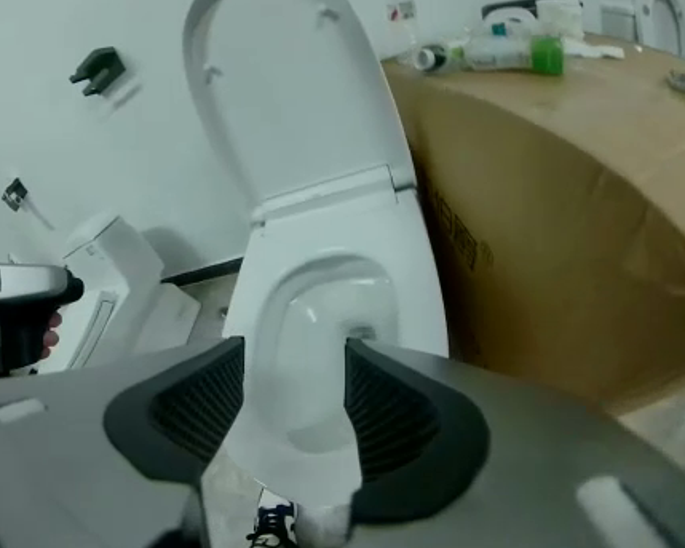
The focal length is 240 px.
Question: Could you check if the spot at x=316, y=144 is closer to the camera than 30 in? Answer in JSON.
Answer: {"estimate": true}

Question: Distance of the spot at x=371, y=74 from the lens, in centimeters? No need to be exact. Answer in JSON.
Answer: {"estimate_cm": 33}

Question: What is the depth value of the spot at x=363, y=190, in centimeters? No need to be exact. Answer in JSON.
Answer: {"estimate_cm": 47}

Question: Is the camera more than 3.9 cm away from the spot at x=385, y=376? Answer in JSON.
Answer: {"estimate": true}

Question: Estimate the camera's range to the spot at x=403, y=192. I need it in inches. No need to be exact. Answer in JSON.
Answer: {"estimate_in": 18}

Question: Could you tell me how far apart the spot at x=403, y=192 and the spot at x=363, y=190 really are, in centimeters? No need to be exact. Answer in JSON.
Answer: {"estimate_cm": 8}

